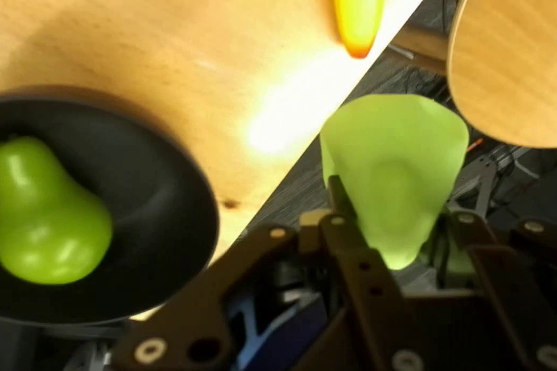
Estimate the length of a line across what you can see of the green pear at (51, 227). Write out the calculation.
True size ≈ 8.8 cm
Opposite edges: (49, 148), (53, 285)
Size in pixels = sqrt((53 - 49)^2 + (285 - 148)^2) = 137 px
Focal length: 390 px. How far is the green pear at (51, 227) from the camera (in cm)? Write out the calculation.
Depth = focal length * true size / size in pixels = 390 * 8.8 / 137 = 25.1 cm
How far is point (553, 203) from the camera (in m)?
1.305
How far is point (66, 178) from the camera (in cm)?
25.7
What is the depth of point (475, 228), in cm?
12.4
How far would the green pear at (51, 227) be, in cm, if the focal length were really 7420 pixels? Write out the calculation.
Depth = focal length * true size / size in pixels = 7420 * 8.8 / 137 = 476.6 cm
